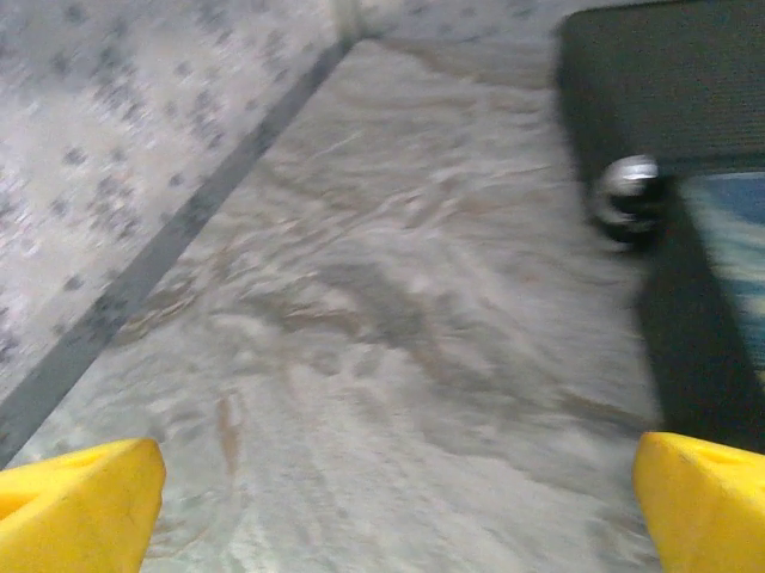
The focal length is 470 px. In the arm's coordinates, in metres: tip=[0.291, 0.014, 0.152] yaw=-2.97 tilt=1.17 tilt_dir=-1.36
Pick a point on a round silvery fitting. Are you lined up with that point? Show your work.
Round silvery fitting: at (628, 197)
Spot straight below the gripper: below the picture
Offset right in the picture ≈ 0.117 m
Offset up in the picture ≈ 0.165 m
Picture right, in the arm's axes = (cos(yaw), sin(yaw)) = (cos(-2.97), sin(-2.97)) = (-0.985, -0.171)
Picture up, in the arm's axes = (-sin(yaw), cos(yaw)) = (0.171, -0.985)
Move = offset right × picture right + offset up × picture up = 0.117 × (-0.985, -0.171) + 0.165 × (0.171, -0.985) = (-0.087, -0.183) m
Target = tip + move = (0.291, 0.014) + (-0.087, -0.183) = (0.204, -0.169) m
Length of the move = √((-0.087)² + (-0.183)²) = 0.203 m
Lined up (within 0.02 m)? 0.203 ≥ 0.02, so no
